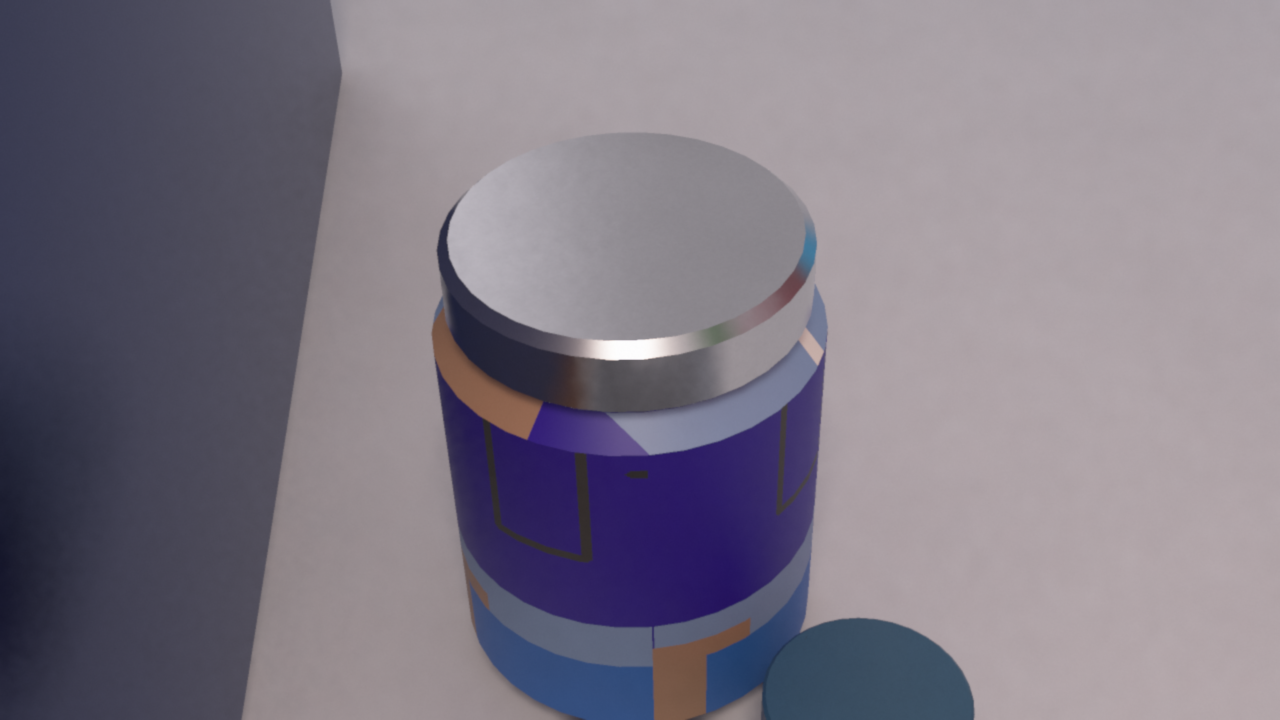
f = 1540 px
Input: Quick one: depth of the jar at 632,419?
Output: 24.9cm.
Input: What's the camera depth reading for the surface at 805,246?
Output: 25.8cm.
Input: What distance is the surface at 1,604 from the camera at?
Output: 18.4cm.
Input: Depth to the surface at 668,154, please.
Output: 27.9cm.
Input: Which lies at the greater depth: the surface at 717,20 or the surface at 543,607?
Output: The surface at 717,20.
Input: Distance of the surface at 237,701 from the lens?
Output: 30.1cm.
